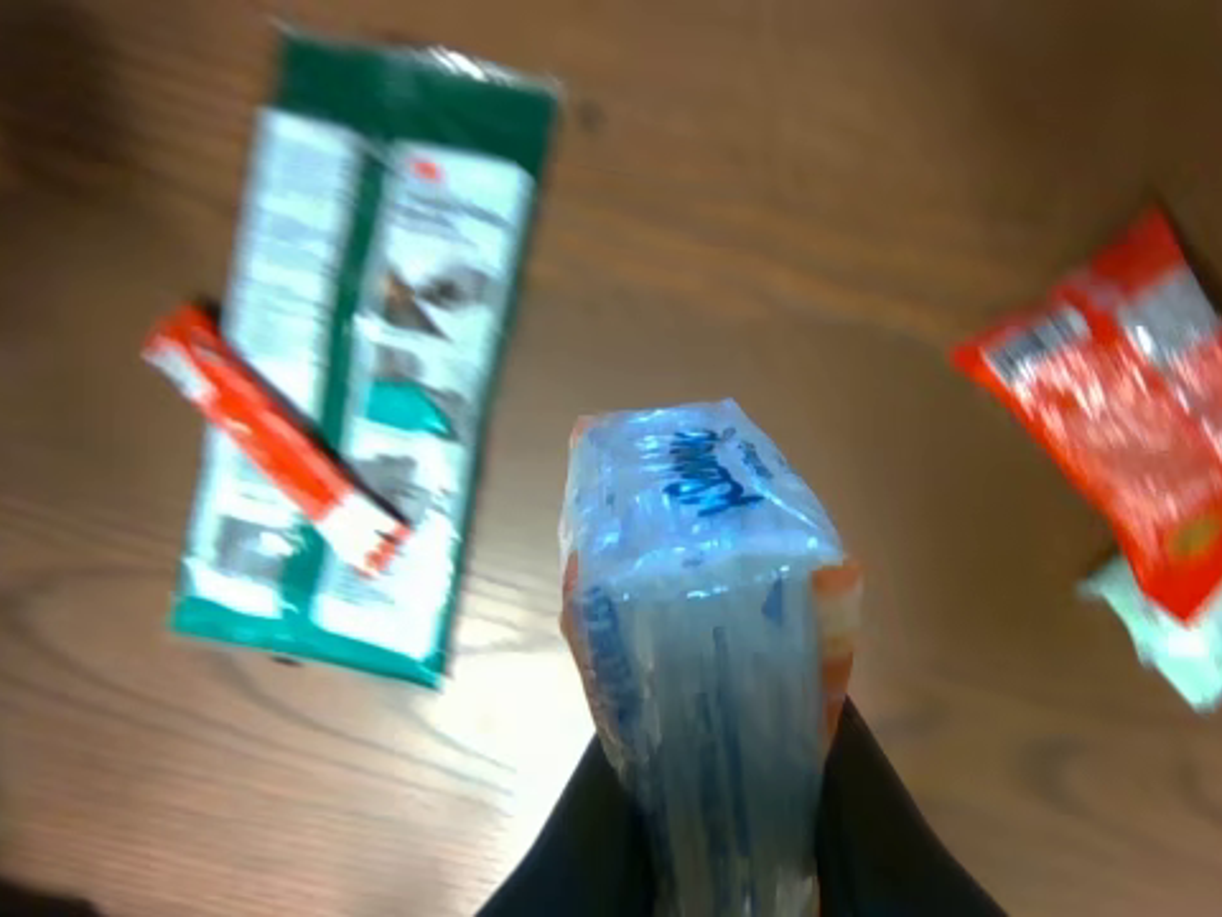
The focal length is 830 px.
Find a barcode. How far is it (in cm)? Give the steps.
Position in the image: (1029, 347)
Opposite edges: (993, 371), (1084, 320)
Apparent size = sqrt((1084 - 993)**2 + (371 - 320)**2) = 104 px
True size ~ 4.4 cm
Distance = focal length * true size / apparent size = 830 * 4.4 / 104 = 35.1 cm
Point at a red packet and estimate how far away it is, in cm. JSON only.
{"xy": [1113, 368], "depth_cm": 36.0}
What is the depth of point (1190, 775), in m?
0.42
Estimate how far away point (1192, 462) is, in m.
0.35
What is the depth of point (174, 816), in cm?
43.8
